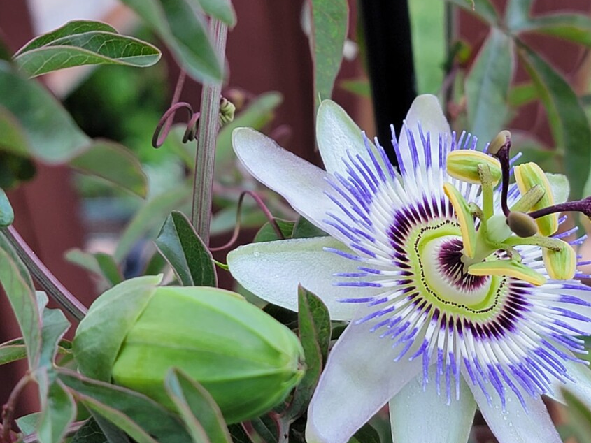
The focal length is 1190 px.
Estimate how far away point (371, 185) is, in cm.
25.9
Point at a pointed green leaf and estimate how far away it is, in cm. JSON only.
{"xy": [205, 438], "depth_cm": 18.3}
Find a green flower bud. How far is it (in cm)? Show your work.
Pixel: (189, 344)
Edges: (80, 323), (301, 368)
Size in pixels = √((301 − 80)² + (368 − 323)²) = 226 px
Actual size ≈ 3.9 cm
Depth = focal length × actual size ÷ size in pixels = 1190 × 3.9 ÷ 226 = 20.5 cm
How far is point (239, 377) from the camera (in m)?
0.203
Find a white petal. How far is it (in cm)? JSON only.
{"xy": [431, 438], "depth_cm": 24.3}
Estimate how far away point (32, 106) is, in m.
0.173
